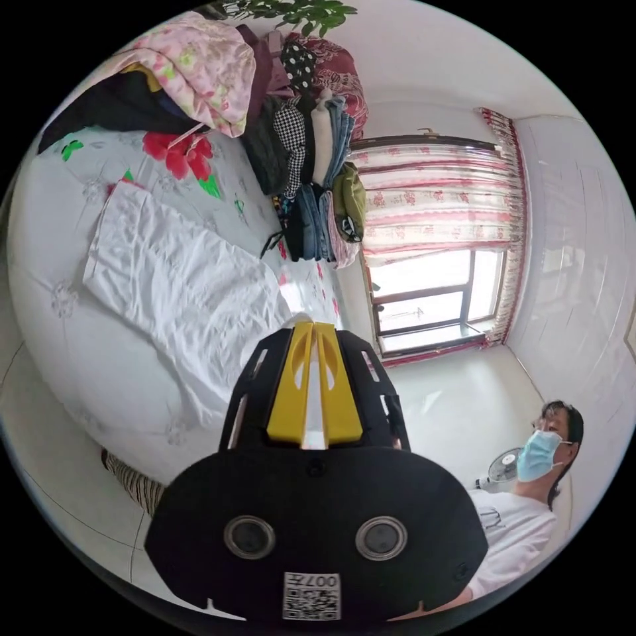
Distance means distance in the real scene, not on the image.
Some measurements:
The vector from the point at <429, 377> to the point at <423, 393> has a length of 0.3m.
The direct distance between the point at <420, 340> and the point at <342, 293> works out to 1.5m.
Comparing how far the point at <429, 377> and the point at <375, 232> are from the camera, the nearer is the point at <375, 232>.
